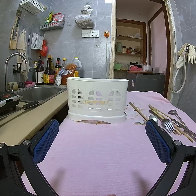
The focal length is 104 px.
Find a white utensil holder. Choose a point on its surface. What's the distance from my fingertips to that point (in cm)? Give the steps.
Where the fingertips would meet: at (101, 117), depth: about 13.1 cm
White utensil holder: at (97, 100), depth: about 28.9 cm
Ahead = object depth - fingertip depth = 28.9 - 13.1 = 15.8 cm
Right of the fingertips: about -1.0 cm
Down from the fingertips: about -0.6 cm
Distance = sqrt(ahead^2 + right^2 + down^2) = sqrt(15.8^2 + (-1.0)^2 + (-0.6)^2) = 15.8 cm
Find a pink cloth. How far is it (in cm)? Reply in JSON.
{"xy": [100, 145], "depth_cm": 20.6}
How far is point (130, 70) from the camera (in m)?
1.995
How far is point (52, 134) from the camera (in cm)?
9.0
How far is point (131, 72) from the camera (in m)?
1.545
